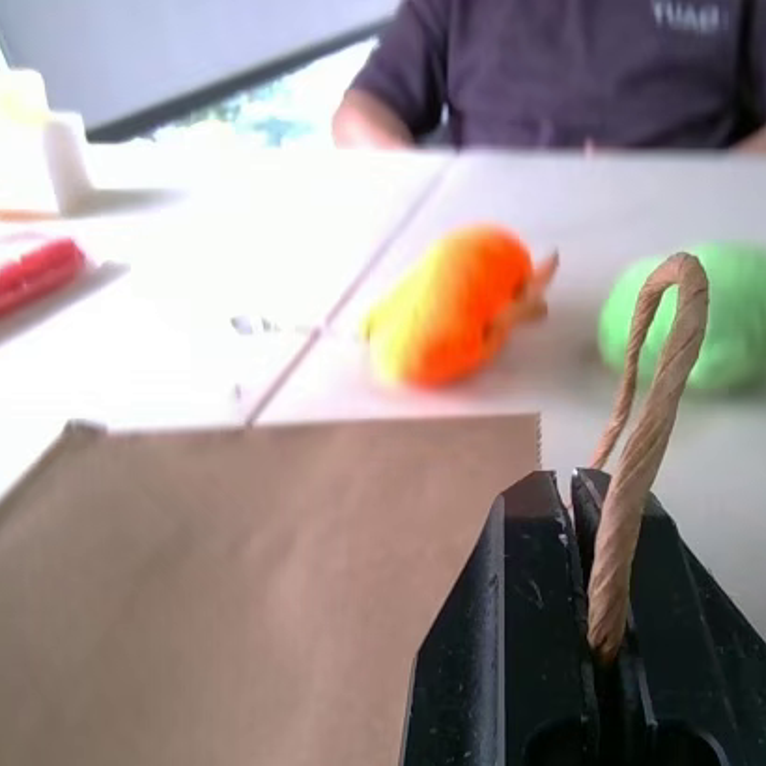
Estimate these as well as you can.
Q: Sanity check: how long is the orange plush toy really? Answer in a sentence.
A: The physical length of the orange plush toy comes to roughly 9.3 cm.
Q: Say the depth of the orange plush toy. Answer in a sentence.
A: The photo places the orange plush toy at a depth of 32.6 cm.
Q: how wide the orange plush toy is? Answer in a sentence.
A: Width-wise, the orange plush toy comes in at 5.4 cm.
